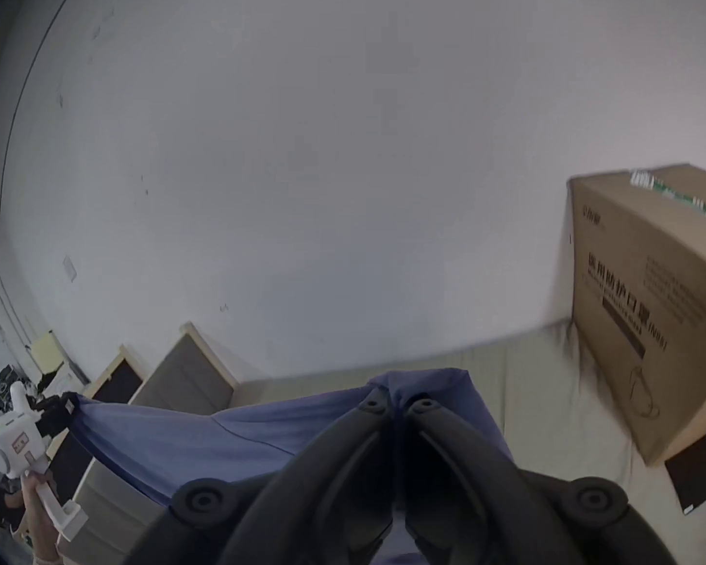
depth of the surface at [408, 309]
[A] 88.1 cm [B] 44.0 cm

[A] 88.1 cm

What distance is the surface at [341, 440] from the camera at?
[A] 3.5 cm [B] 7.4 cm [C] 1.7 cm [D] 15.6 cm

[B] 7.4 cm

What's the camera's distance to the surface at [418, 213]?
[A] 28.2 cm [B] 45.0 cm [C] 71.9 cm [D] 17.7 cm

[C] 71.9 cm

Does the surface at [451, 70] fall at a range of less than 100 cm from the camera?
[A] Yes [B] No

[A] Yes

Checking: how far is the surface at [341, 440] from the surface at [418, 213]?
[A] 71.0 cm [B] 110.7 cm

[A] 71.0 cm

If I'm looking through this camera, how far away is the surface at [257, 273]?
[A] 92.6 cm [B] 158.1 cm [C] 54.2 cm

[A] 92.6 cm

